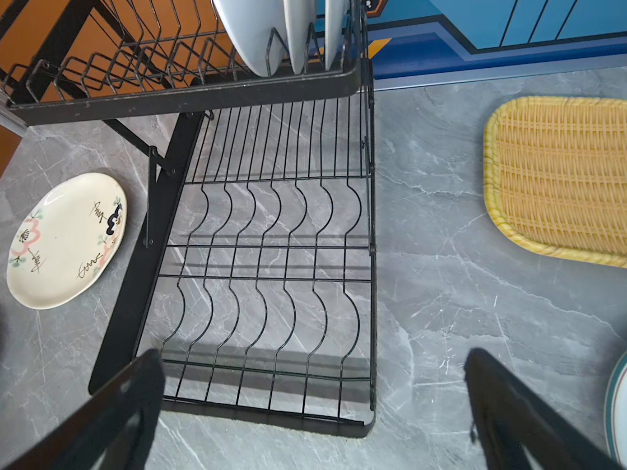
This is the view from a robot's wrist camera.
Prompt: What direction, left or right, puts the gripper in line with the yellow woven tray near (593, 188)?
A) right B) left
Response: A

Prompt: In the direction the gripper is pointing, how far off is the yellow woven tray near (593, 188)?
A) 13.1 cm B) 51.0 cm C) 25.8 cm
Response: C

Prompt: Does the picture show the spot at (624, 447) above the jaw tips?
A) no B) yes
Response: A

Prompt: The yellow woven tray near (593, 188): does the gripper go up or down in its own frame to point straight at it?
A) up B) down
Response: B

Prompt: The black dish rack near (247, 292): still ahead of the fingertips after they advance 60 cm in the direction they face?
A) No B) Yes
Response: A

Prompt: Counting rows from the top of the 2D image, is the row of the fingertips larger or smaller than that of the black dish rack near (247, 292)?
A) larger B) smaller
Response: A

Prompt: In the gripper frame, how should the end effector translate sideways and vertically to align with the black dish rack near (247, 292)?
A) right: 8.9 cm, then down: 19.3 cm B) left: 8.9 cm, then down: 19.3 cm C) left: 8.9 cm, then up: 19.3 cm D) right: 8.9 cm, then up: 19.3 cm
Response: B

